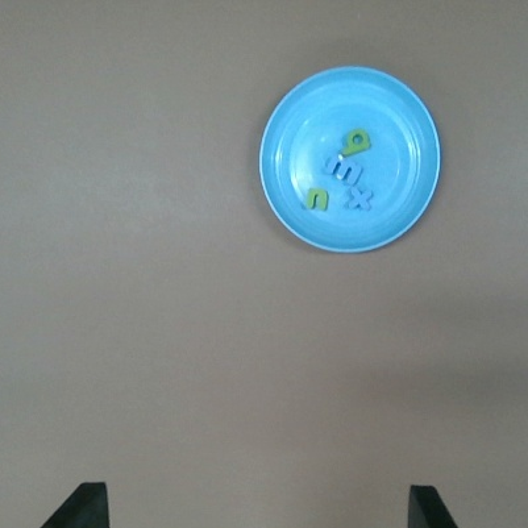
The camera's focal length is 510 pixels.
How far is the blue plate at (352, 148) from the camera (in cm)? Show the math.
Physical size ≈ 19.9 cm
Edges: (349, 67), (349, 252)
Size in the image = 252 − 67 = 185 px
Depth = focal length × physical size ÷ size in the image = 510 × 19.9 ÷ 185 = 54.9 cm
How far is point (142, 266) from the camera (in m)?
0.618
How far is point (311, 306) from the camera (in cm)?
61.7
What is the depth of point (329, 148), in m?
0.579
